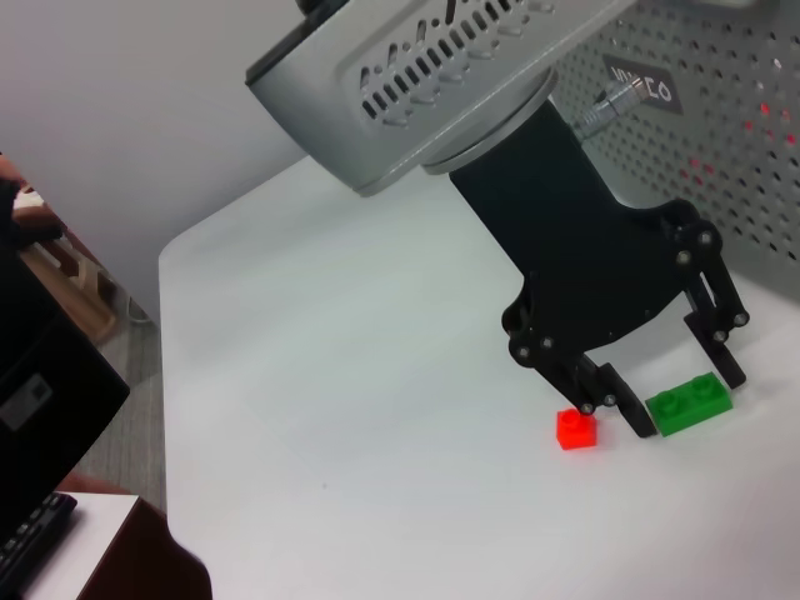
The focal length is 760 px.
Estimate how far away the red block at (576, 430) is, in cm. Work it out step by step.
Actual span ≈ 1.7 cm
Endpoints: (556, 430), (596, 430)
Span in pixels = 596 - 556 = 40 px
Depth = focal length × actual span / span in pixels = 760 × 1.7 / 40 = 32.3 cm
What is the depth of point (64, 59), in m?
0.673
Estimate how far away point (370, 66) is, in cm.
20.4
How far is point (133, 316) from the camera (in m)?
2.495
